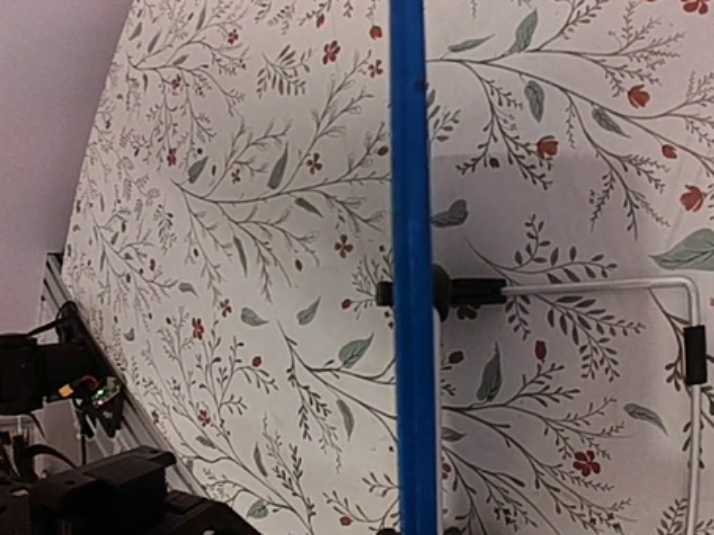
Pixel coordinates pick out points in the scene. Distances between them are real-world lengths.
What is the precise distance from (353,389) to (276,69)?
24.0cm

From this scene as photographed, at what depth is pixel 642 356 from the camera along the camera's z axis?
0.220m

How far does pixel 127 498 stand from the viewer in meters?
0.144

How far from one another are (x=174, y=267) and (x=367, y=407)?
0.794 feet

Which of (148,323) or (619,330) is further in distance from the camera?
(148,323)

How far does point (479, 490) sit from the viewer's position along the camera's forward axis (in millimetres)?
273

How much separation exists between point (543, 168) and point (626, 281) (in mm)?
70

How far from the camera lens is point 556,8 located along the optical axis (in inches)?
9.74

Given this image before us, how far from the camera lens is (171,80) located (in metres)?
0.491

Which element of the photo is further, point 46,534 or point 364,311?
point 364,311

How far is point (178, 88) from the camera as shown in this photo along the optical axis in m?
0.482

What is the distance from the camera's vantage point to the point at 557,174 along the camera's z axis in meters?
0.249

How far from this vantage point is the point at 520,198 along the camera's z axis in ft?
0.859

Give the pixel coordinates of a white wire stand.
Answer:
[689, 356]

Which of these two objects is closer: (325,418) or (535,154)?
(535,154)

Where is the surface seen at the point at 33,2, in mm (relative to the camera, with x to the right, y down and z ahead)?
(-414, -329, 536)

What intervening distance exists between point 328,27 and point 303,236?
14.9cm

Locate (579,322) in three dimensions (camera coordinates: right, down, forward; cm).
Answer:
(10.6, 2.6, 24.0)
